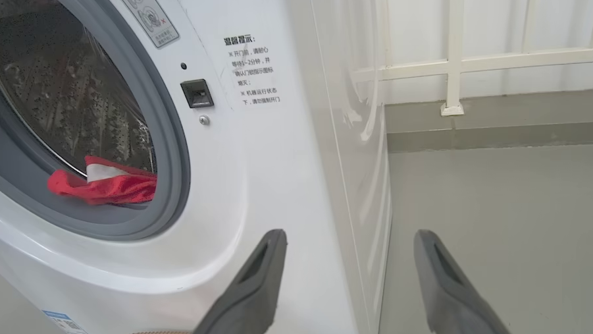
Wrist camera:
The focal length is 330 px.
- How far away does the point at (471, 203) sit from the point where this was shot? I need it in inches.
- Approximately 29.1 inches.
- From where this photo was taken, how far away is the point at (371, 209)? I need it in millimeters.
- Approximately 470 millimeters.
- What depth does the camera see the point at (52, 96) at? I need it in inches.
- Approximately 23.7 inches.
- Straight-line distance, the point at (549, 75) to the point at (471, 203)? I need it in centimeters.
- Approximately 57.8 centimeters.
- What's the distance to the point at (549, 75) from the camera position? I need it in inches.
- Approximately 36.9 inches.
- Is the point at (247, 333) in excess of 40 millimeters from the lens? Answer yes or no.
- Yes.
